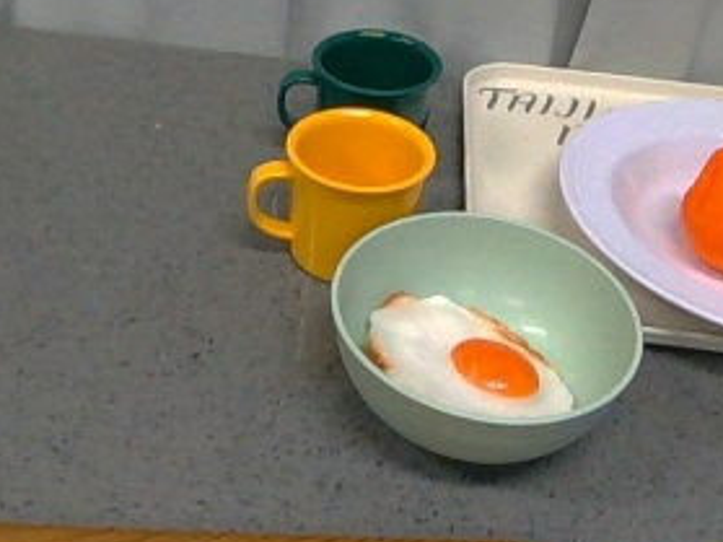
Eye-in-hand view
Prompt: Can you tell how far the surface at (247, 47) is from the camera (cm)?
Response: 74.6 cm

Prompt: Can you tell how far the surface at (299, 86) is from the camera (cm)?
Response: 66.5 cm

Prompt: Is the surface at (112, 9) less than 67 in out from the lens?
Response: Yes

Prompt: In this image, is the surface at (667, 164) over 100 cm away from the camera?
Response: No

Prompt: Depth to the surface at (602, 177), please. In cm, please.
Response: 61.8 cm

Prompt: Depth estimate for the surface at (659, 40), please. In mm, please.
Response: 718 mm

